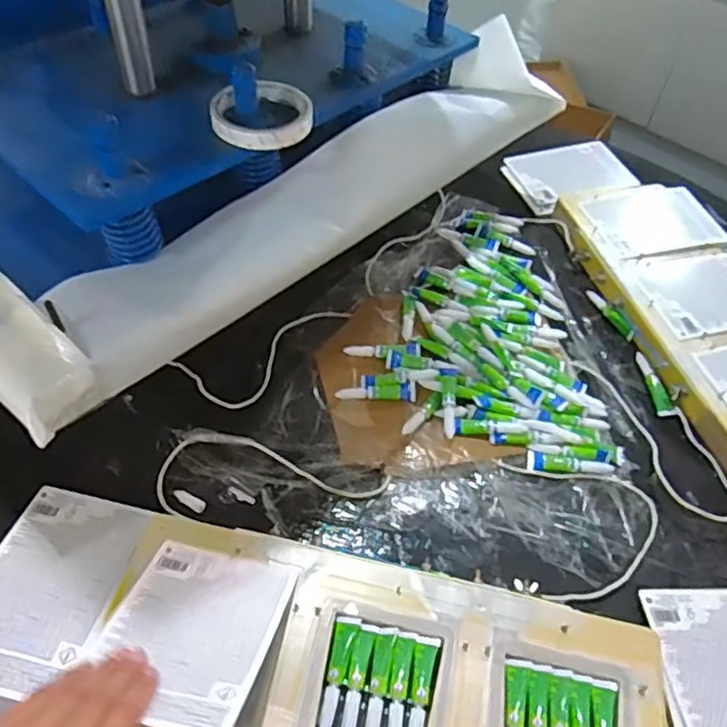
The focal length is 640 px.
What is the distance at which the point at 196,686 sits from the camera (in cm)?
39.7

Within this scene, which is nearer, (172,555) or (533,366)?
(172,555)

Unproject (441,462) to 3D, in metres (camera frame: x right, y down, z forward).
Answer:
(0.077, 0.097, 0.629)

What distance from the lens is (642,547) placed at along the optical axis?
59.1cm

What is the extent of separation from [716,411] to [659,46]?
84.53 inches

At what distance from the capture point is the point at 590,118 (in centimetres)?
212.7

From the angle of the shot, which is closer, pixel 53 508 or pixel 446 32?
pixel 53 508

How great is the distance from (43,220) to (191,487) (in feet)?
0.946

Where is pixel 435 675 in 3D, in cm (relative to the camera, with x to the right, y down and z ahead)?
(5.5, 23.7, 48.3)

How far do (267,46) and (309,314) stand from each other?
0.292 meters

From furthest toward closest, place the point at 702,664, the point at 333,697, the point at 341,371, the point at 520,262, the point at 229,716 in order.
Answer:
the point at 520,262
the point at 341,371
the point at 702,664
the point at 333,697
the point at 229,716

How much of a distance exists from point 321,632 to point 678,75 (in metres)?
2.498

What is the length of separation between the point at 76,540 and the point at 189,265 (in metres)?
0.255

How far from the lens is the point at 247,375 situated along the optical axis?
0.680 metres

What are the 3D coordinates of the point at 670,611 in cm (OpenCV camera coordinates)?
(26.5, 21.4, 55.1)

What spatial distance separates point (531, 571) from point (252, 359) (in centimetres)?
35.7

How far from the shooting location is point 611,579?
1.880 ft

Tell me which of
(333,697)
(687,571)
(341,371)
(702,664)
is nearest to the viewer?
(333,697)

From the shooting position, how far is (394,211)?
0.673 m

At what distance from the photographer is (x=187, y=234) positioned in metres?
0.572

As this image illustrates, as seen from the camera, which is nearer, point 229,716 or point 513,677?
point 229,716

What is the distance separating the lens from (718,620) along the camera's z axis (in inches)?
21.51

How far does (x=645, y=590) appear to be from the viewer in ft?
1.859
